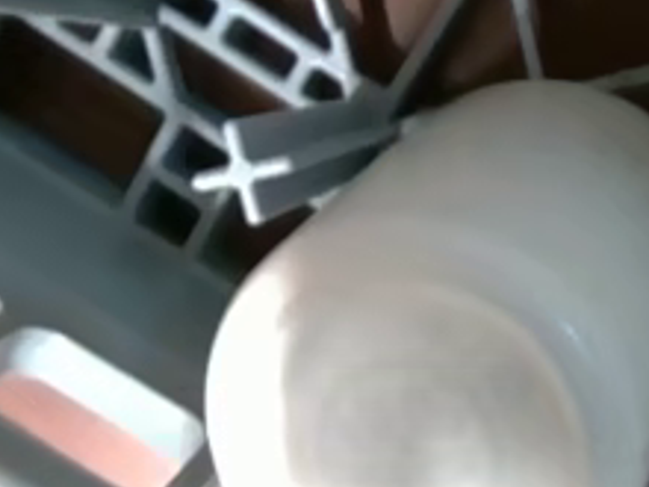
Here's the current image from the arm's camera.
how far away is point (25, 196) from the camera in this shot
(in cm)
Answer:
~20.3 centimeters
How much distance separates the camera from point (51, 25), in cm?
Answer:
~21.0 centimeters
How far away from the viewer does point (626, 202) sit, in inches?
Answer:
~5.6 inches
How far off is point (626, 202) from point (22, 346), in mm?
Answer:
~100 millimeters
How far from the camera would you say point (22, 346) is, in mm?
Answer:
~167 millimeters
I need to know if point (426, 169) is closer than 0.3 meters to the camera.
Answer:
yes
